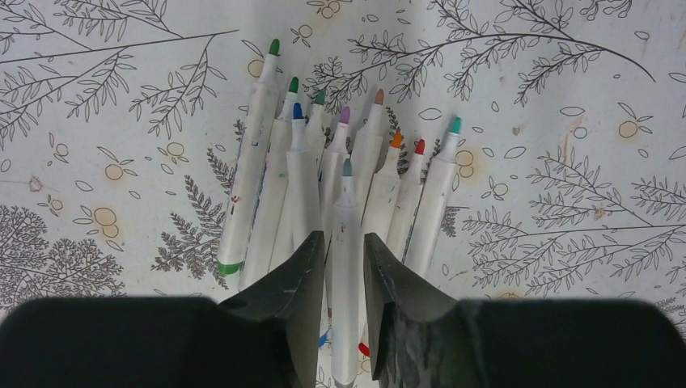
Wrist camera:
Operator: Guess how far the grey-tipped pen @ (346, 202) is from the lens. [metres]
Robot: 0.152
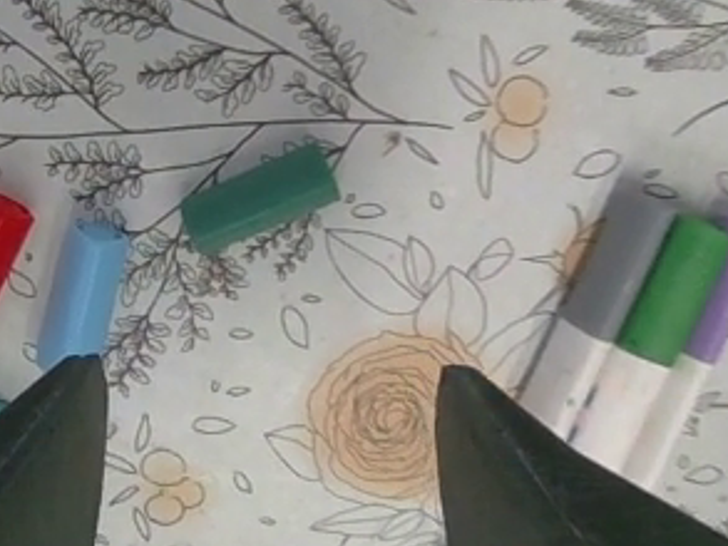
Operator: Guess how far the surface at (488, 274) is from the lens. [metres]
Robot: 0.227
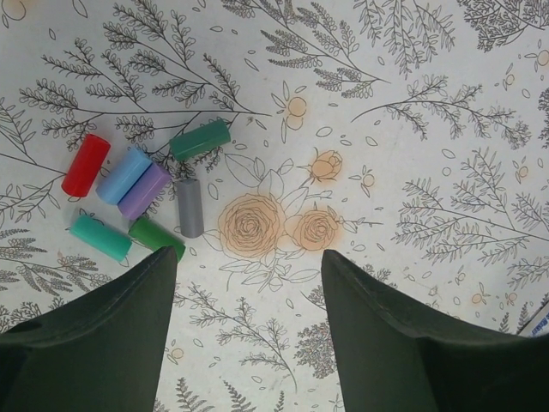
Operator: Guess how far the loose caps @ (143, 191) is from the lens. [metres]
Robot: 0.184
